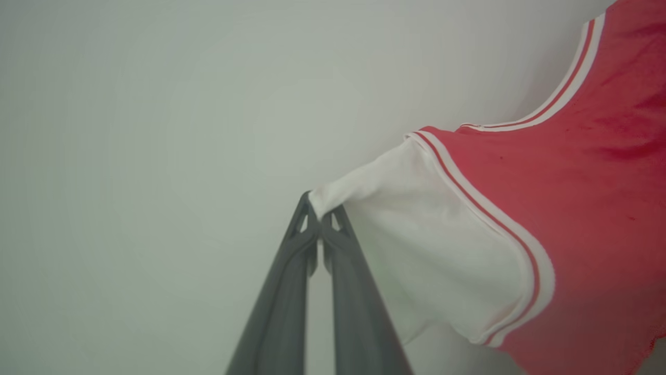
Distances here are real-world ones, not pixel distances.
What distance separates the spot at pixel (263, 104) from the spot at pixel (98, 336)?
Taking depth into account, the spot at pixel (263, 104) and the spot at pixel (98, 336) are 0.346 m apart.
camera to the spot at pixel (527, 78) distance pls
In this image, the depth of the spot at pixel (527, 78) is roughly 0.258 m.
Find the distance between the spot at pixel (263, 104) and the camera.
The range from the camera to the spot at pixel (263, 104) is 0.243 m.
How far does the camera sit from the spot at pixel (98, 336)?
From the lens, the spot at pixel (98, 336) is about 0.294 m away.
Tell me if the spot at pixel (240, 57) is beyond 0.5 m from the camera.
No.
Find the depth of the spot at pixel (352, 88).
From the look of it, the spot at pixel (352, 88) is 0.246 m from the camera.
